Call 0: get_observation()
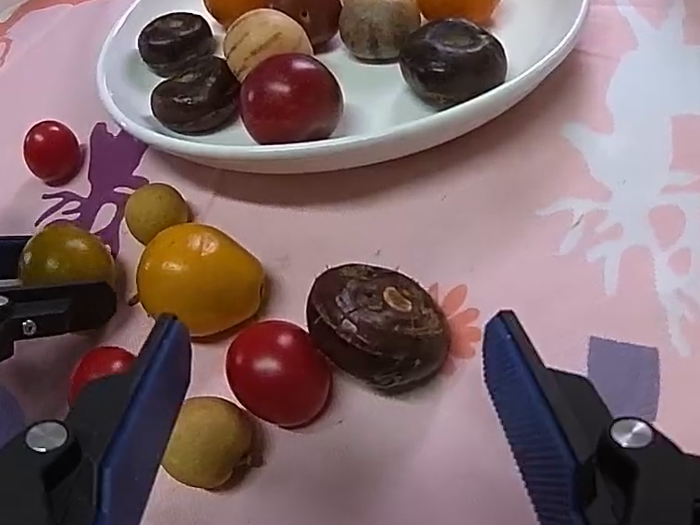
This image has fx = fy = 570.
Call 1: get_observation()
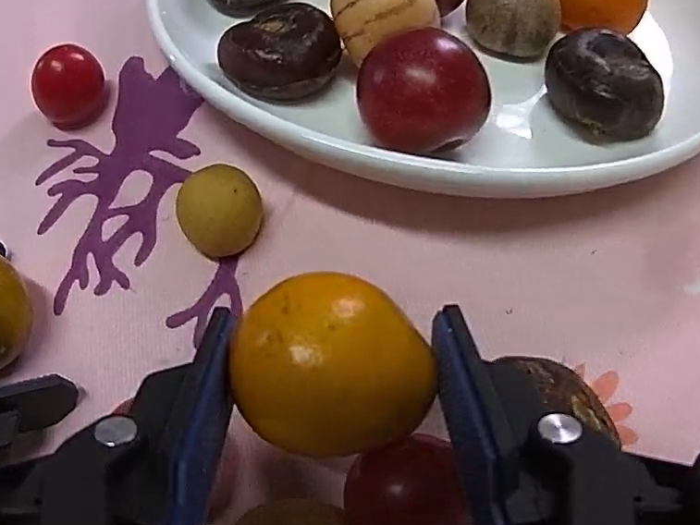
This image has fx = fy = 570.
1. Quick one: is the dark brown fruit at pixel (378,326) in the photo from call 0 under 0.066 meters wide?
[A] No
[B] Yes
[B] Yes
